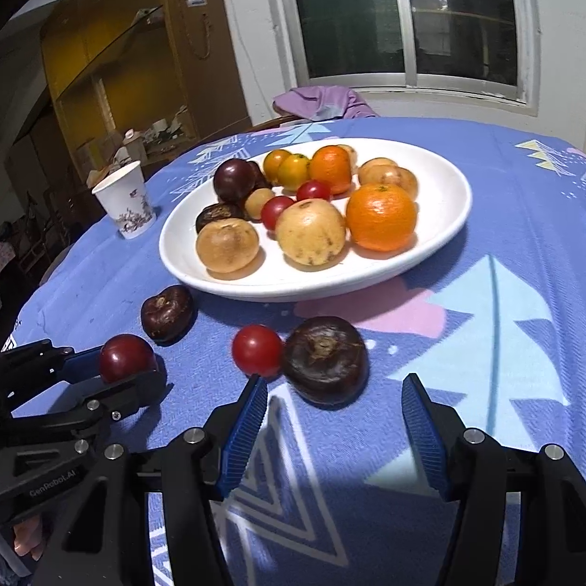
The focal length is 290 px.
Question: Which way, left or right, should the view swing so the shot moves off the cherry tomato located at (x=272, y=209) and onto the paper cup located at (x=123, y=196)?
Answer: Left

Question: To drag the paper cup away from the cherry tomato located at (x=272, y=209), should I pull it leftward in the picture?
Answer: Yes

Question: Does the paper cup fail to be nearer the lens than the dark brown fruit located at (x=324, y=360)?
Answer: Yes

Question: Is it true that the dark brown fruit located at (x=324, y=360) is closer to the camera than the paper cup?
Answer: Yes

